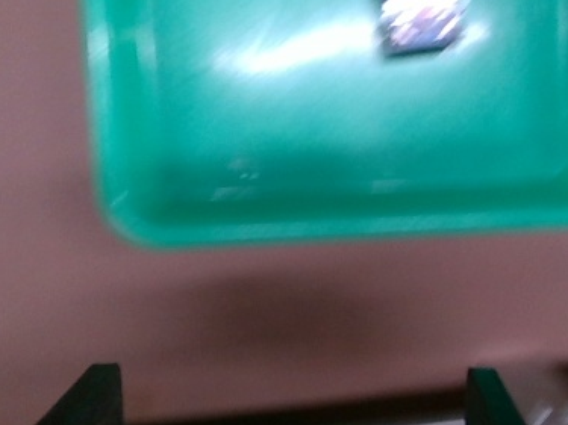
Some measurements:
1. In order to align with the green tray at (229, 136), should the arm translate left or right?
left
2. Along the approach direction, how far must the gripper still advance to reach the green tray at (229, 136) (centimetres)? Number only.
13.9
